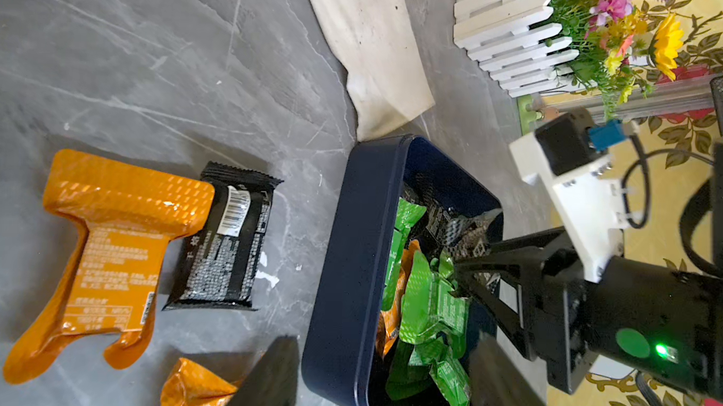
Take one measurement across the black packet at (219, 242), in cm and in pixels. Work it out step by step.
Physical size ≈ 3.8 cm
Opposite edges: (191, 236), (259, 252)
Size in pixels = √((259 - 191)² + (252 - 236)²) = 70 px
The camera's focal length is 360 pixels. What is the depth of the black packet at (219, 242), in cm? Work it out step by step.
Depth = focal length · physical size / size in pixels = 360 · 3.8 / 70 = 19.5 cm
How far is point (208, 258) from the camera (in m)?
0.191
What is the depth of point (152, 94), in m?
0.194
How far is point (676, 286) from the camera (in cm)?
19.1
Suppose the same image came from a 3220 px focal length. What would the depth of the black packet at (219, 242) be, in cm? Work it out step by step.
Depth = focal length · physical size / size in pixels = 3220 · 3.8 / 70 = 174.8 cm
